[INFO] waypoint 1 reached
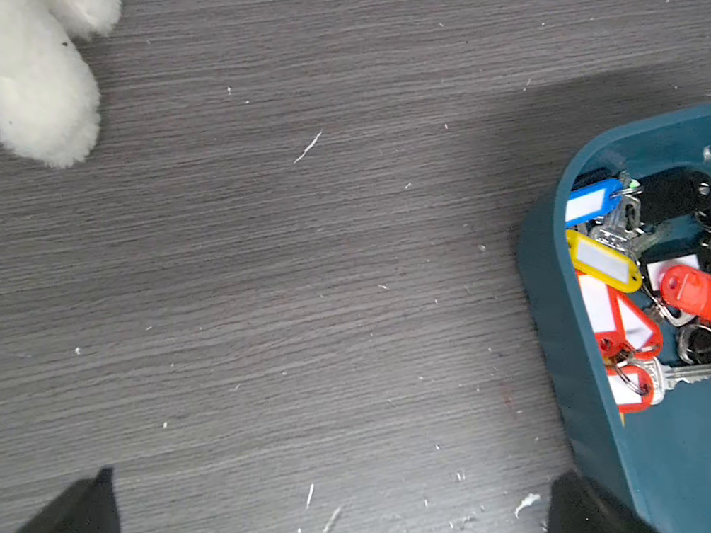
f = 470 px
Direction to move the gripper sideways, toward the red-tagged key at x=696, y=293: right.
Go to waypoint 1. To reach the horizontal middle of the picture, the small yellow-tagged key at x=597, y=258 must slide left.
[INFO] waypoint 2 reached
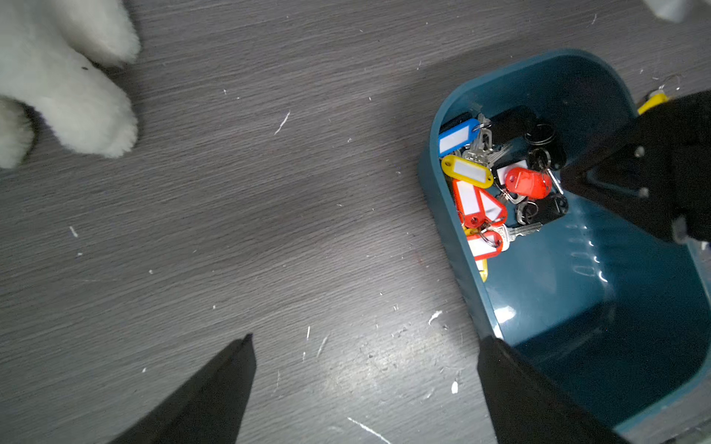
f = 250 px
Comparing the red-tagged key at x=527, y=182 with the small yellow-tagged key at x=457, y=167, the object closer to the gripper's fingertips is the small yellow-tagged key.
